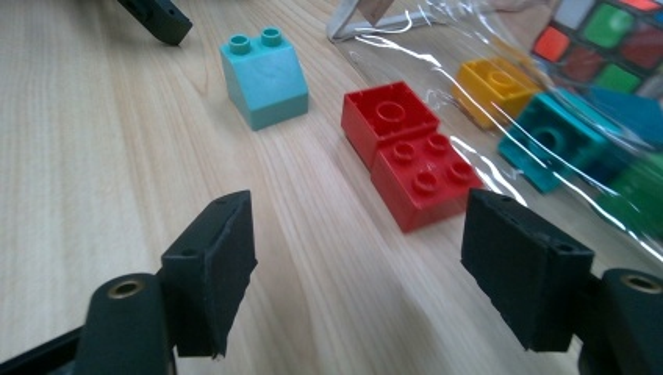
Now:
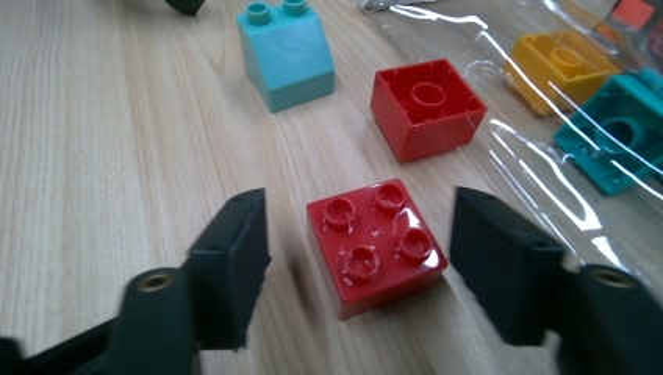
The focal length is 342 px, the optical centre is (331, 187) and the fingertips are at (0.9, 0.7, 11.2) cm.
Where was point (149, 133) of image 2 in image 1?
[141, 152]
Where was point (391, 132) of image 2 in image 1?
[361, 145]
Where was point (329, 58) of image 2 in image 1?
[303, 82]
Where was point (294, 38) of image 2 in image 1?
[272, 65]
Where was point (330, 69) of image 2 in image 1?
[305, 91]
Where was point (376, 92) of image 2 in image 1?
[345, 111]
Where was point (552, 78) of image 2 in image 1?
[491, 97]
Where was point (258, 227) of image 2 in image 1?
[241, 230]
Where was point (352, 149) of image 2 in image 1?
[327, 160]
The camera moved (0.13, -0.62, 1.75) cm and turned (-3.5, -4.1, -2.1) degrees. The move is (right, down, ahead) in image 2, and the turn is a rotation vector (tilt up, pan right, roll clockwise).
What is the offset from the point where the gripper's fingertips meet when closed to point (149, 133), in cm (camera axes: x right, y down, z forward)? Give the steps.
In image 1: (141, 152)
Lens distortion: small
Corrected for the turn = (141, 152) rotated by (3.5, 4.1, 2.1) degrees = (172, 126)
Disparity in x = 172 - 149 = 23 px
Pixels from centre = 172 - 331 = -159 px
Depth = (focal length * move right - pixels from centre * move ahead) / disparity = (342 * 0.13 - (-159) * 1.75) / 23 = (44.46 - (-278.25)) / 23 = 322.71 / 23 = 14.0 cm
Right of the camera = (x - centre x) * depth / focal length = (149 - 331) * 14.0 / 342 = -7.5 cm
Down from the camera = (y - centre y) * depth / focal length = (133 - 187) * 14.0 / 342 = -2.2 cm
Offset = (right, down, depth) - fingertips = (-7.5, -2.2, 14.0) - (0.9, 0.7, 11.2) = (-8.4, -2.9, 2.8) cm
Would closing now pinch that exact spot? no
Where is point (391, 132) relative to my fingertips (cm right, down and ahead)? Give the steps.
In image 1: (361, 145)
Lens distortion: small
Corrected for the turn = (361, 145) rotated by (3.5, 4.1, 2.1) degrees = (388, 125)
Disparity in y = 125 - 132 = -7 px, too small to triangulate
Estimated depth: about 13.3 cm
Right of the camera = (x - centre x) * depth / focal length = (391 - 331) * 13.3 / 342 = 2.3 cm
Down from the camera = (y - centre y) * depth / focal length = (132 - 187) * 13.3 / 342 = -2.1 cm
Offset = (right, down, depth) - fingertips = (2.3, -2.1, 13.3) - (0.9, 0.7, 11.2) = (1.4, -2.8, 2.1) cm
Would closing now pinch that exact spot? no
